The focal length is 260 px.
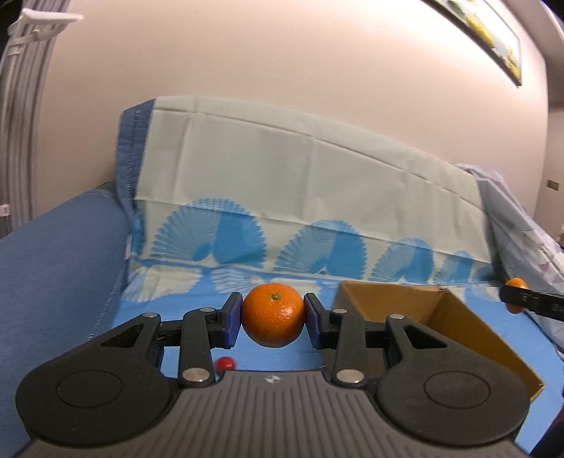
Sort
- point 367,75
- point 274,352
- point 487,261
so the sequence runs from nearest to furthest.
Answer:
point 274,352 < point 367,75 < point 487,261

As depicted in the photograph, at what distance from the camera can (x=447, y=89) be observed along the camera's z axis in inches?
32.23

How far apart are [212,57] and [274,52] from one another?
0.19 m

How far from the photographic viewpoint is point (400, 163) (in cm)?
71.5

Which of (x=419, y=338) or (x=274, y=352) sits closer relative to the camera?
(x=419, y=338)

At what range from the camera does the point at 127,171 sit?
20.95 inches

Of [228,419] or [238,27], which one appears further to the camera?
[238,27]

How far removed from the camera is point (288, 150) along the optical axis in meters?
0.62

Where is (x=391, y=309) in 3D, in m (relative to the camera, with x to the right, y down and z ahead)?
(0.242, 0.153, 0.491)

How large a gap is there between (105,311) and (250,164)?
17.54 inches

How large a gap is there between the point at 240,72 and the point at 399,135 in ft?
1.96

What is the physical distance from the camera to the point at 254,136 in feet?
1.96

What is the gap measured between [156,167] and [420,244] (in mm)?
806

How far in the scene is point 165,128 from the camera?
543 mm

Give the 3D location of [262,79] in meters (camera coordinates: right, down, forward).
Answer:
(-0.037, -0.473, 0.693)

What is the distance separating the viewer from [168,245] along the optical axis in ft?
1.89

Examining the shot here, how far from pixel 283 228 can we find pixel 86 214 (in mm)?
449

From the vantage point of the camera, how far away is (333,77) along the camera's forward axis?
2.402 feet

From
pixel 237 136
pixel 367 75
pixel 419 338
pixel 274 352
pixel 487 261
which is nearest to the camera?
pixel 419 338

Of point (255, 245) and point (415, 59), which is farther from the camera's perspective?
point (415, 59)

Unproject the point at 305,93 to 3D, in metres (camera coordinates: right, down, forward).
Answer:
(0.096, -0.445, 0.733)

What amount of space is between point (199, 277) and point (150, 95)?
0.55 meters

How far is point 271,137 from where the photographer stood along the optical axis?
607mm
